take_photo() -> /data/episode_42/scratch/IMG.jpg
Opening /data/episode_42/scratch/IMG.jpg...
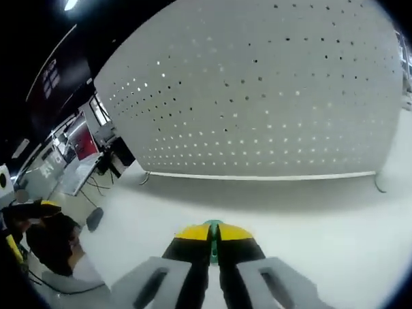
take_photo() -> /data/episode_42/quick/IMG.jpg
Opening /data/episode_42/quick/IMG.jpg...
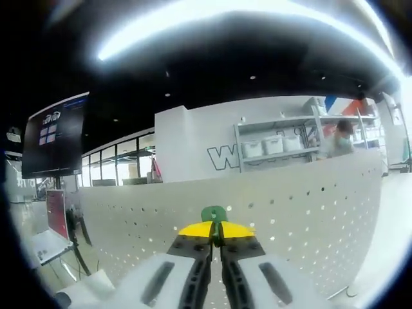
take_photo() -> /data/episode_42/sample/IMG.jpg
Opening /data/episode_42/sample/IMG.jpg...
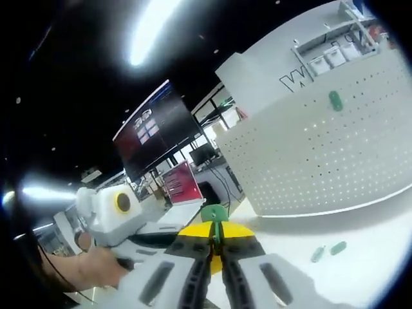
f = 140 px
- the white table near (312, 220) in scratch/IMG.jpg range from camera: 175 mm
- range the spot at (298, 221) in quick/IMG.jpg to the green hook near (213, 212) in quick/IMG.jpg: 113 mm
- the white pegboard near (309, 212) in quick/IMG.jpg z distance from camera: 135 mm
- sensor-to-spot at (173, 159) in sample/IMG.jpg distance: 842 mm
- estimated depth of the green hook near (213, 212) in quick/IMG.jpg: 125 mm
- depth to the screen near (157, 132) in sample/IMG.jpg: 669 mm
